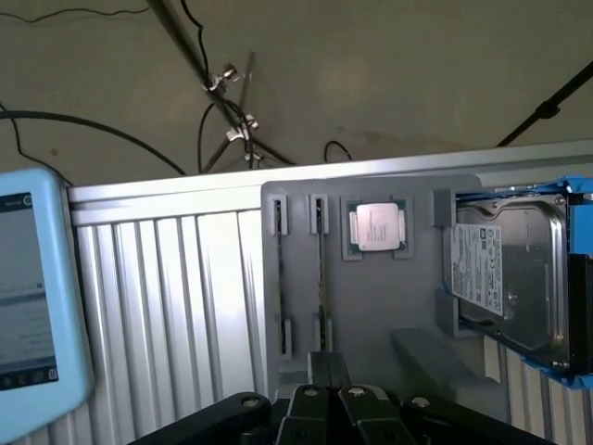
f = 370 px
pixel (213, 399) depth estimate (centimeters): 35.0
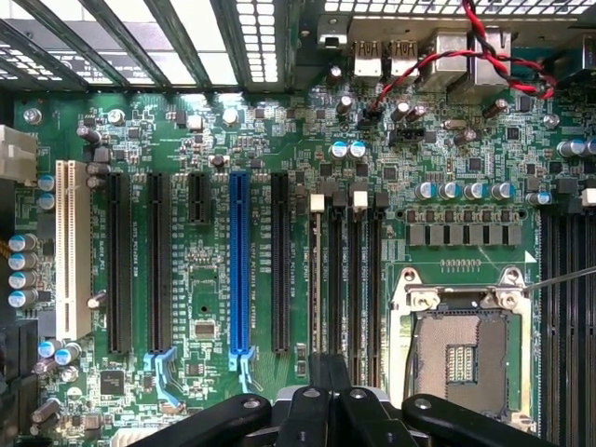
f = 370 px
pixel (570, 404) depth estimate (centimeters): 19.5
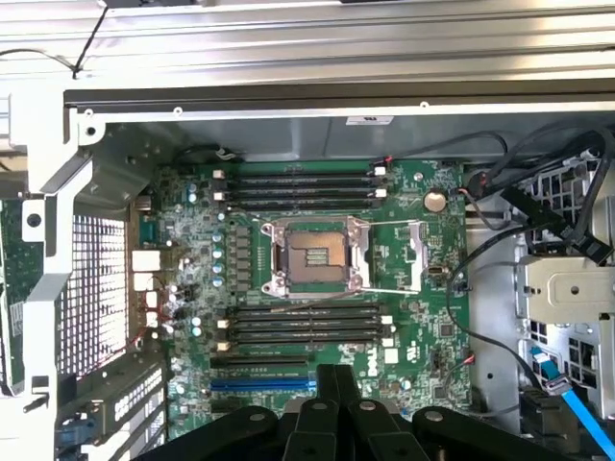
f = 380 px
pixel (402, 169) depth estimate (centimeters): 36.0
